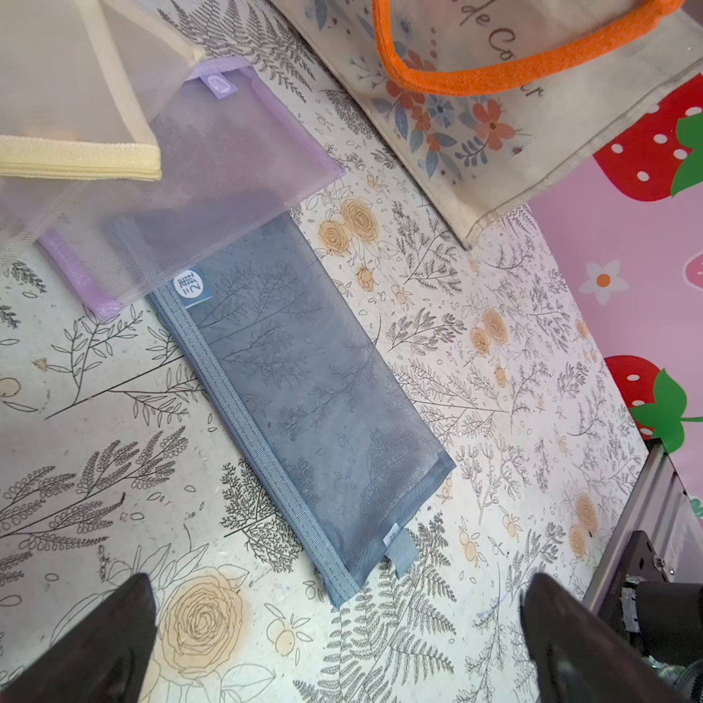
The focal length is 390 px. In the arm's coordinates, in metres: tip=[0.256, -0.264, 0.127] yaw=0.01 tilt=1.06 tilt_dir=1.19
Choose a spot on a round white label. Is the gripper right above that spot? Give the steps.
Round white label: pixel (189, 282)
Going straight down, the gripper lands at: (203, 582)
Error right in the image ≈ -0.033 m
Error up in the image ≈ 0.143 m
Image right, in the arm's axes = (cos(yaw), sin(yaw)) = (cos(0.01), sin(0.01)) = (1.000, 0.010)
Image up, in the arm's axes = (-sin(yaw), cos(yaw)) = (-0.010, 1.000)
Move = error right · image right + error up · image up = -0.033 · (1.000, 0.010) + 0.143 · (-0.010, 1.000) = (-0.034, 0.143) m
New position = tip + move = (0.256, -0.264) + (-0.034, 0.143) = (0.222, -0.121) m
Distance to move = √((-0.034)² + 0.143²) = 0.147 m
Lined up (within 0.02 m)? 0.147 ≥ 0.02, so no
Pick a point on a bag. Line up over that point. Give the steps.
Bag: pixel (485, 150)
Going straight down, the gripper lands at: (203, 582)
Error right in the image ≈ 0.174 m
Error up in the image ≈ 0.319 m
Image right, in the arm's axes = (cos(yaw), sin(yaw)) = (cos(0.01), sin(0.01)) = (1.000, 0.010)
Image up, in the arm's axes = (-sin(yaw), cos(yaw)) = (-0.010, 1.000)
Move = error right · image right + error up · image up = 0.174 · (1.000, 0.010) + 0.319 · (-0.010, 1.000) = (0.171, 0.321) m
New position = tip + move = (0.256, -0.264) + (0.171, 0.321) = (0.427, 0.057) m
Distance to move = √(0.171² + 0.321²) = 0.364 m
Lined up to begin with (within 0.02 m)? 0.364 ≥ 0.02, so no
